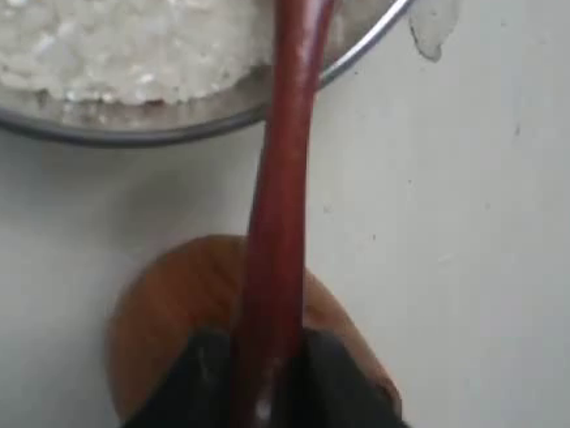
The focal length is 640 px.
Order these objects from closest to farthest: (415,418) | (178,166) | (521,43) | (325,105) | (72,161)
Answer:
1. (72,161)
2. (178,166)
3. (325,105)
4. (521,43)
5. (415,418)

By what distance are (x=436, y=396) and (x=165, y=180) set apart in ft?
0.84

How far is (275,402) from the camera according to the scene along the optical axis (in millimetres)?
108

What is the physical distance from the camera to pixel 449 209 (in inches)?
11.63

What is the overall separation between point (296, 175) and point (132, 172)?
9.5 cm

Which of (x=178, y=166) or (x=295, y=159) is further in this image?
(x=178, y=166)

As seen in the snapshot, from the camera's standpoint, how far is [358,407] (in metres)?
0.09

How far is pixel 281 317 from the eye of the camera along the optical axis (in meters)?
0.11

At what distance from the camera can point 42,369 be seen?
20.8 centimetres

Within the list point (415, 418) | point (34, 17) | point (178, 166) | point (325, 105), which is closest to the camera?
point (34, 17)

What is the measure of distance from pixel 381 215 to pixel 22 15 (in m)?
0.19

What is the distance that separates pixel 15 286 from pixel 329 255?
123 millimetres

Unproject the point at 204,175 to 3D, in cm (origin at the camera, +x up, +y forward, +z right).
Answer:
(1.2, 20.7, -2.6)

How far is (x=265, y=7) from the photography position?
0.12 m

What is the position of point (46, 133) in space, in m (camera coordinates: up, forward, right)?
(0.013, 0.102, -0.038)

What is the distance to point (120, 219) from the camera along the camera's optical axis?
0.645ft

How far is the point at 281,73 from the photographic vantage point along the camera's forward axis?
0.353 ft

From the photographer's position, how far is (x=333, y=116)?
22.6 cm

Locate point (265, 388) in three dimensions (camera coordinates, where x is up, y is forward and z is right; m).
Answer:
(-0.029, 0.108, -0.003)

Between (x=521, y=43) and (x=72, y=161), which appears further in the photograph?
(x=521, y=43)

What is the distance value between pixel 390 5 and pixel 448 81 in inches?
5.01

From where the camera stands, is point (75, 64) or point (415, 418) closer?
point (75, 64)

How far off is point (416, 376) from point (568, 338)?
6.21 inches
